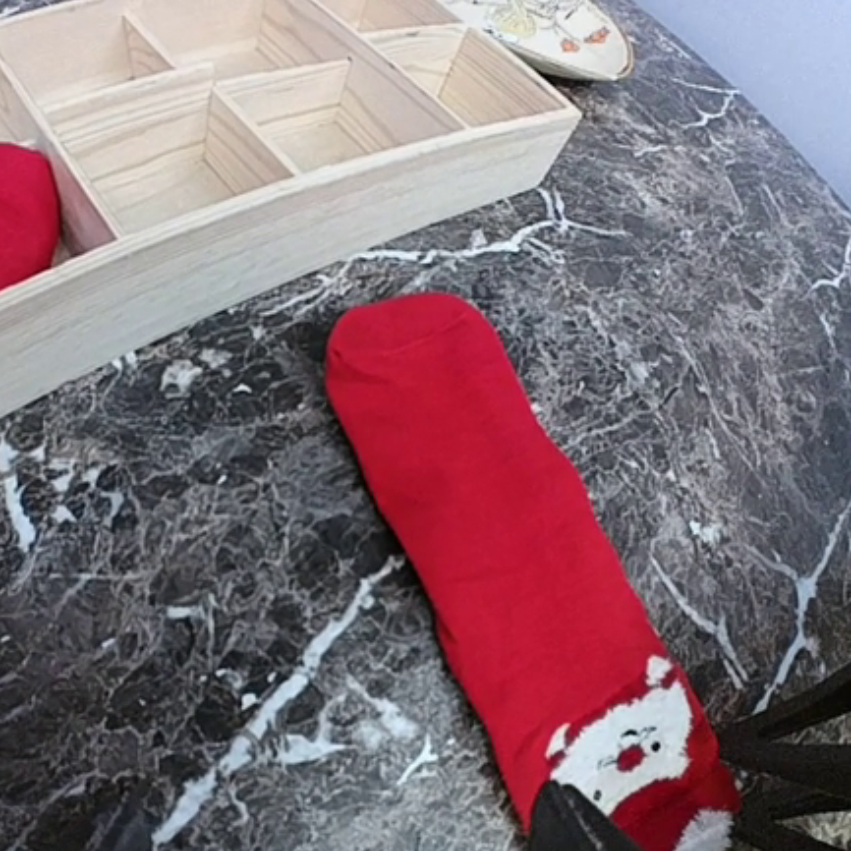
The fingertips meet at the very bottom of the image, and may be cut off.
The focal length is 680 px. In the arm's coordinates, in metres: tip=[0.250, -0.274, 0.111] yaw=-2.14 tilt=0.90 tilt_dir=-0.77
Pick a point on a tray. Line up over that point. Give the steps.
Tray: pixel (207, 262)
Going straight down, the gripper lands at: (251, 801)
Gap right in the image ≈ -0.024 m
Gap up in the image ≈ 0.162 m
Image right, in the arm's axes = (cos(yaw), sin(yaw)) = (cos(-2.14), sin(-2.14)) = (-0.539, -0.842)
Image up, in the arm's axes = (-sin(yaw), cos(yaw)) = (0.842, -0.539)
Move = gap right × image right + gap up × image up = -0.024 × (-0.539, -0.842) + 0.162 × (0.842, -0.539) = (0.149, -0.067) m
New position = tip + move = (0.250, -0.274) + (0.149, -0.067) = (0.399, -0.341) m
Length of the move = √(0.149² + (-0.067)²) = 0.163 m
Lined up before moving (within 0.02 m)? 0.163 ≥ 0.02, so no
